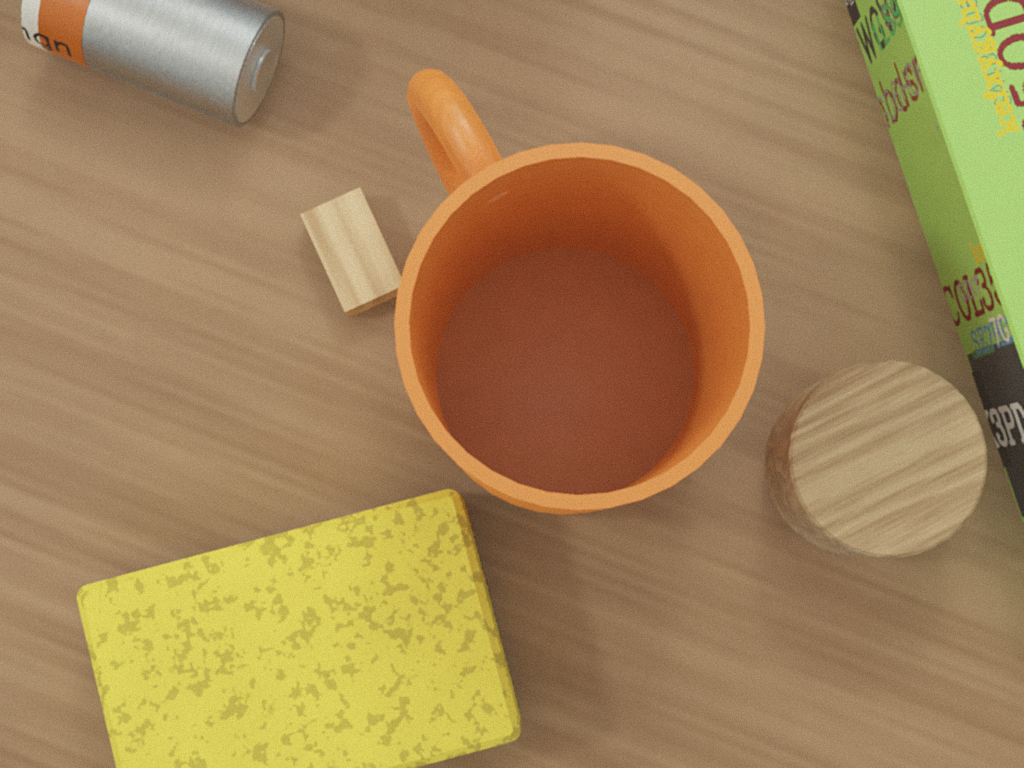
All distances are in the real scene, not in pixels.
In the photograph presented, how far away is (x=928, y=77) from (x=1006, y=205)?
37 mm

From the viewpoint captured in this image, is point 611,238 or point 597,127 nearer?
point 611,238

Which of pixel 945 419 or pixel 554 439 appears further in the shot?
pixel 554 439

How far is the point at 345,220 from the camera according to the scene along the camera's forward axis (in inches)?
15.87

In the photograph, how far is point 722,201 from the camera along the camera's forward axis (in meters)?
0.414

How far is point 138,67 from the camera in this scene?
392mm

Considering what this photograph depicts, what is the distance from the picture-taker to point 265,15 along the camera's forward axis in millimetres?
390

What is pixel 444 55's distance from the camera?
418 mm

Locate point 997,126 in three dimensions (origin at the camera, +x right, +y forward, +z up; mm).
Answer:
(121, 374, 64)

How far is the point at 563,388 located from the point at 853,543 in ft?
0.289

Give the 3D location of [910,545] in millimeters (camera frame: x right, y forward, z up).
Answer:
(97, 367, -40)

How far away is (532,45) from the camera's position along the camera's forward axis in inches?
16.47

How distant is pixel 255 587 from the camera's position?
372 millimetres

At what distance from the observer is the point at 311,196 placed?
0.415m

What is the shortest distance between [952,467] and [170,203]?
219 millimetres

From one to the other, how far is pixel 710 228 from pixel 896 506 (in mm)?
98

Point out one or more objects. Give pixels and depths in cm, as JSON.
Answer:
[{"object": "mug", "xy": [571, 316], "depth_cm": 40.7}, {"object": "sponge", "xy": [308, 648], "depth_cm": 37.0}]
